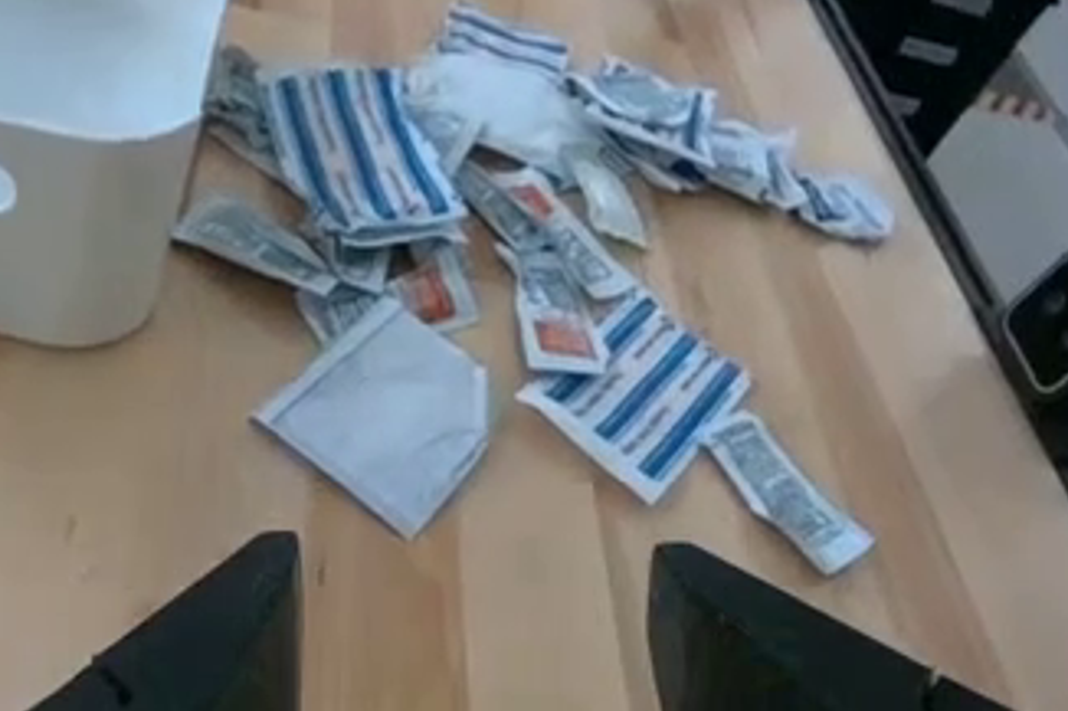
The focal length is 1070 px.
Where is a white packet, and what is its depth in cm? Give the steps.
Location: (781, 493)
Opposite edges: (722, 430), (849, 562)
Apparent span = √((849 - 722)² + (562 - 430)²) = 183 px
Real span ≈ 5.5 cm
Depth = focal length · real span / apparent span = 1070 · 5.5 / 183 = 32.2 cm
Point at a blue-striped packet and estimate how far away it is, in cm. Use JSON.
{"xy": [365, 172], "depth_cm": 35.6}
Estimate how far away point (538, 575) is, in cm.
28.6
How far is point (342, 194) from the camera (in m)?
0.35
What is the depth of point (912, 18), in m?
0.80
